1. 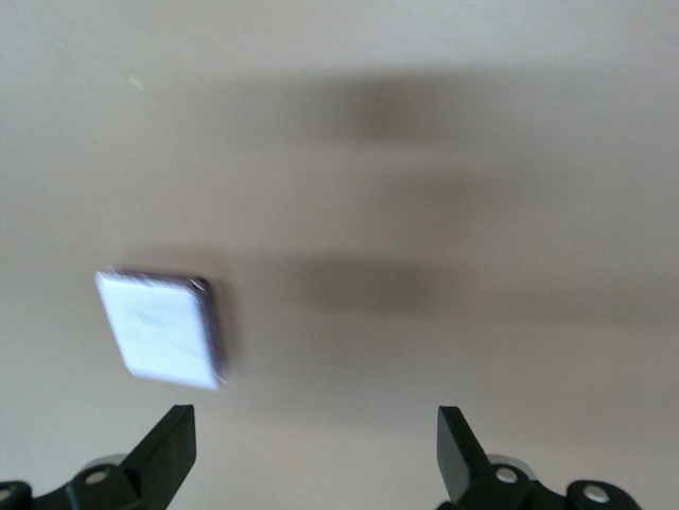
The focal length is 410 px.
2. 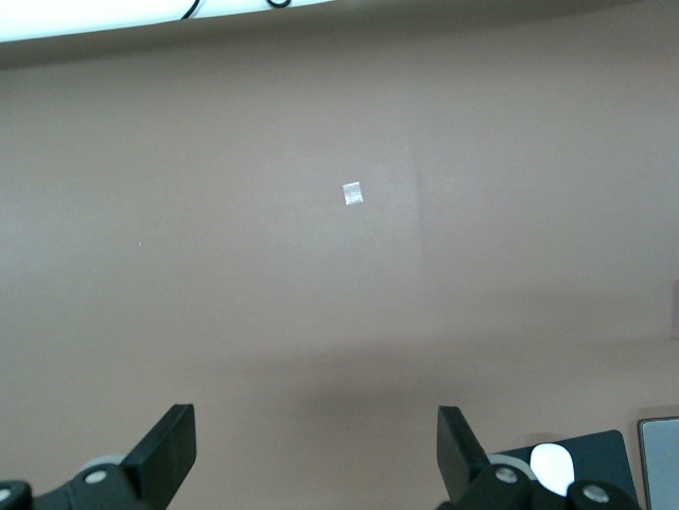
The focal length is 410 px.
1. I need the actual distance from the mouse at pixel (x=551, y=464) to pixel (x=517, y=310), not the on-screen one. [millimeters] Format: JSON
{"estimate_mm": 215}
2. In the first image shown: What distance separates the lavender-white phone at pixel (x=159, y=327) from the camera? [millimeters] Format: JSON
{"estimate_mm": 283}
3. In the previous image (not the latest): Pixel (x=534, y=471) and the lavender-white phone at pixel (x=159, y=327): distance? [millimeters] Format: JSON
{"estimate_mm": 290}
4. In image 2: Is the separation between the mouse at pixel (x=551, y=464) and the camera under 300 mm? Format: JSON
{"estimate": false}
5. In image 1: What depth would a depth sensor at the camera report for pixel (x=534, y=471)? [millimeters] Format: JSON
{"estimate_mm": 302}
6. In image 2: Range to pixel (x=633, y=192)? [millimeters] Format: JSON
{"estimate_mm": 567}
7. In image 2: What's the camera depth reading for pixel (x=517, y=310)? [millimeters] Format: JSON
{"estimate_mm": 584}
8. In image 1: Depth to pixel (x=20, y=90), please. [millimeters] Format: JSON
{"estimate_mm": 229}
